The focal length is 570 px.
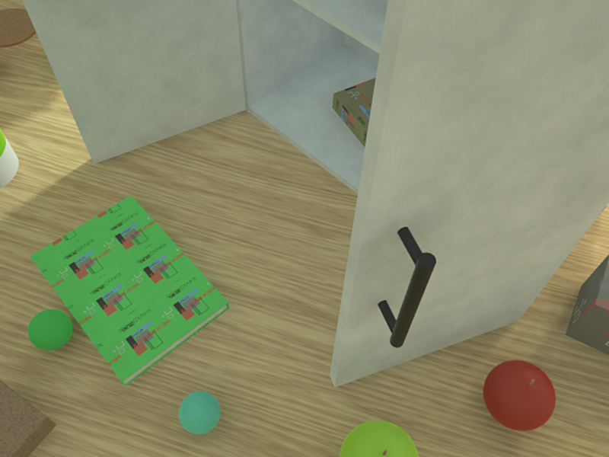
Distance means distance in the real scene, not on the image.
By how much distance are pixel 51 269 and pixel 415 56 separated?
0.535 m

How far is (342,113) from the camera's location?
2.563 feet

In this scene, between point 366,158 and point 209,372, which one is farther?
point 209,372

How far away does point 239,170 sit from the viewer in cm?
75.0

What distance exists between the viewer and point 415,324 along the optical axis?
51.9 cm

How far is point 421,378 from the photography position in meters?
0.594

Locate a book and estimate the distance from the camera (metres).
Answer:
[129, 288], 0.631 metres

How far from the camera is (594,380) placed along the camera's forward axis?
59.6 cm

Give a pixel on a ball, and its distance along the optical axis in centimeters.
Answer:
(199, 412), 53.2 centimeters

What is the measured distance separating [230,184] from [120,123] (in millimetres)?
158

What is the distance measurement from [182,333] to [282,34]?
41.5cm

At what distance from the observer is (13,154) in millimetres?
736

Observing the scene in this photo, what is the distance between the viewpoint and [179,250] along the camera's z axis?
660 mm

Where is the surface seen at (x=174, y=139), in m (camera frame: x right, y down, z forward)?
(-0.178, -0.122, 0.779)

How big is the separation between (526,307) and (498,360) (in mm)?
64

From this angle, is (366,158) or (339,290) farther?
(339,290)

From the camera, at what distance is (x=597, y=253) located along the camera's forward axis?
2.252 ft

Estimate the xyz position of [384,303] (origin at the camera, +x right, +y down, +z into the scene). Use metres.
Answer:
(0.063, 0.059, 0.444)

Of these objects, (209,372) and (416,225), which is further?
(209,372)
